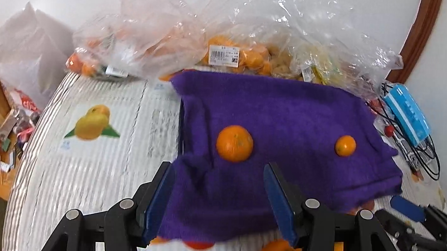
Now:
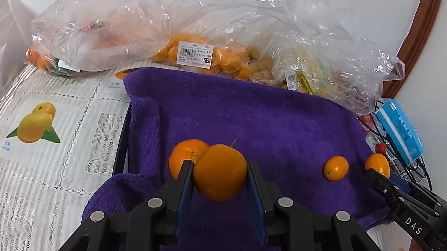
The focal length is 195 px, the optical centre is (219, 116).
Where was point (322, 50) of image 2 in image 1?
[331, 46]
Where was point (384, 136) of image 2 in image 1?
[392, 119]
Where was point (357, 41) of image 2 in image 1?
[358, 39]
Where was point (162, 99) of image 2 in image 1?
[203, 96]
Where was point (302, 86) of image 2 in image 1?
[316, 76]
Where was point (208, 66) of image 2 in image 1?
[236, 65]
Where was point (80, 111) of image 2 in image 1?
[133, 110]
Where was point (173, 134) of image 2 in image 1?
[215, 122]
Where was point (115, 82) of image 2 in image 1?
[159, 84]
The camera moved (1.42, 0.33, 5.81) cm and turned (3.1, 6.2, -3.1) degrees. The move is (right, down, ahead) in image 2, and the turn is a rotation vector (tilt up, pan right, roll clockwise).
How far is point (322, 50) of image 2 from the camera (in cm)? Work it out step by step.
Same point in image 1: (331, 46)
Lens distortion: too large to triangulate
Depth by eye ≈ 24.6 cm
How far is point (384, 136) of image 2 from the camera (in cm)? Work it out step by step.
Same point in image 1: (392, 119)
Lens distortion: too large to triangulate
Depth by eye ≈ 30.0 cm
